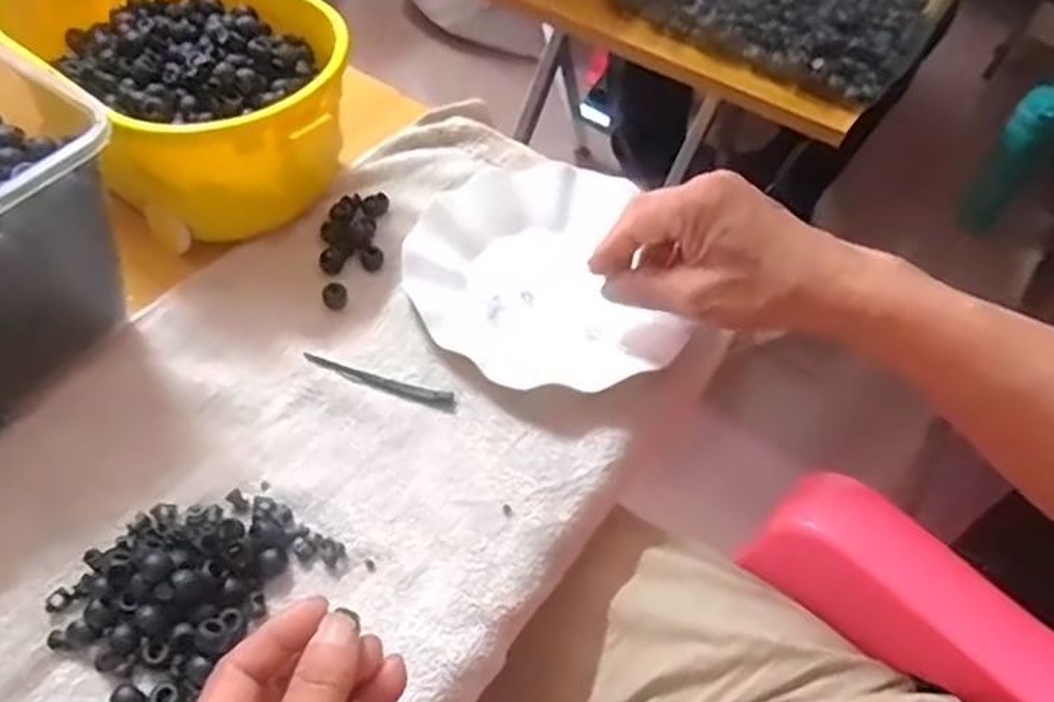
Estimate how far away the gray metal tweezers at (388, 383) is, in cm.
47.5
